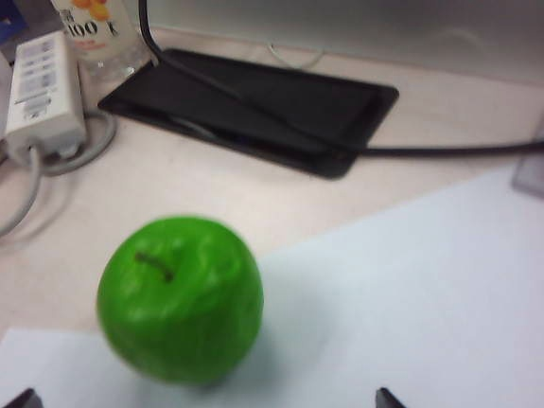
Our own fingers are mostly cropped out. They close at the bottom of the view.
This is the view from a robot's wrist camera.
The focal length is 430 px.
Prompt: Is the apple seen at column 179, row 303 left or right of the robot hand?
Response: Left

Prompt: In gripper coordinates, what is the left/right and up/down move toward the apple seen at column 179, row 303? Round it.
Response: Left 2 centimeters, down 4 centimeters

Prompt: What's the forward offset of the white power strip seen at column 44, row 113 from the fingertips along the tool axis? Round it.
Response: About 28 centimeters

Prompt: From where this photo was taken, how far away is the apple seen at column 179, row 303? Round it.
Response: About 18 centimeters

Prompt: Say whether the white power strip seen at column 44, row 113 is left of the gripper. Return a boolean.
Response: True

